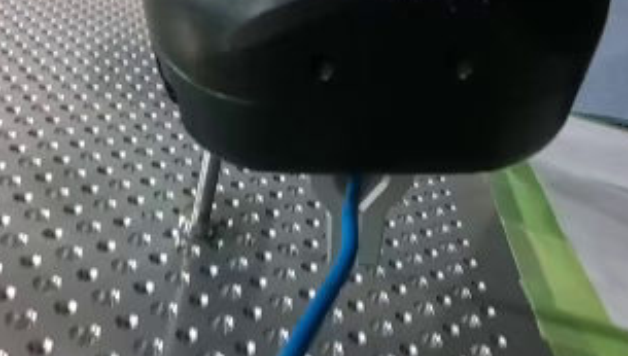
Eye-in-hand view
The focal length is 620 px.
**Question:** Please tell me the depth of point 229,256 as seen from the camera. (Unit: cm) Number only.
**Answer:** 25

**Question:** How far would I have to move to get from the perforated table seen at 19,262 to the post seen at 204,194 in a straight line in cm? Number only.
**Answer:** 7

**Question:** Between the post seen at 204,194 and the perforated table seen at 19,262, which is at greater depth?
**Answer:** post

**Question:** Let me check the distance from point 13,225 to point 565,175. (Unit: cm) Number only.
**Answer:** 39

**Question:** I'd like the distance from the camera to point 13,225. (Unit: cm) Number only.
**Answer:** 24

**Question:** What's the length of the vector from point 186,352 to point 256,256 in cm? Number only.
**Answer:** 7

